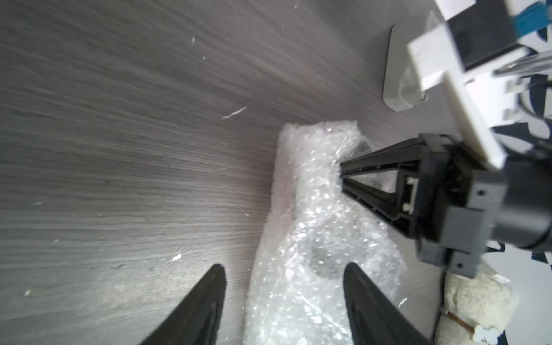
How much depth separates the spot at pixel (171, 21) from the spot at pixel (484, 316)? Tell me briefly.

Around 288 millimetres deeper.

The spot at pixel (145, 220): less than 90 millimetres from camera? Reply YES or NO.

NO

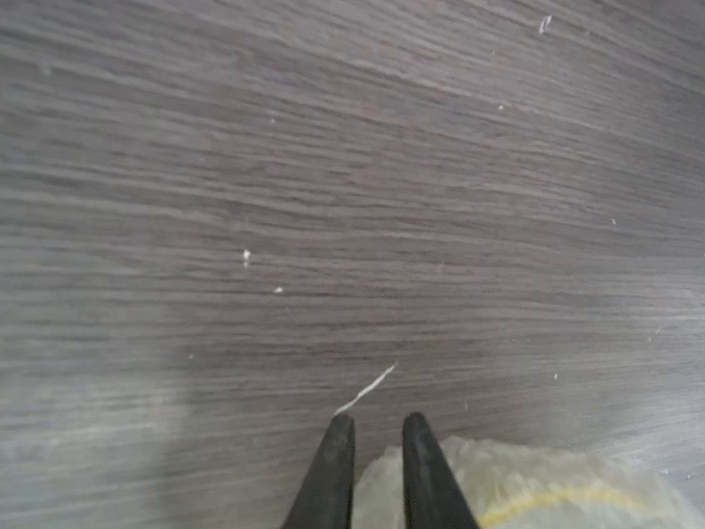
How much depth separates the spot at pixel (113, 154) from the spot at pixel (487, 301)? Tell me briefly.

Around 43 millimetres deeper.

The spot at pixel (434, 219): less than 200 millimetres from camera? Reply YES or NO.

YES

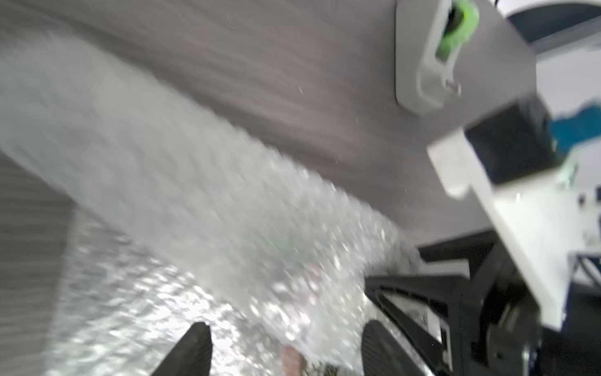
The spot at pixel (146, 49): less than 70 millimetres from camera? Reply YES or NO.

NO

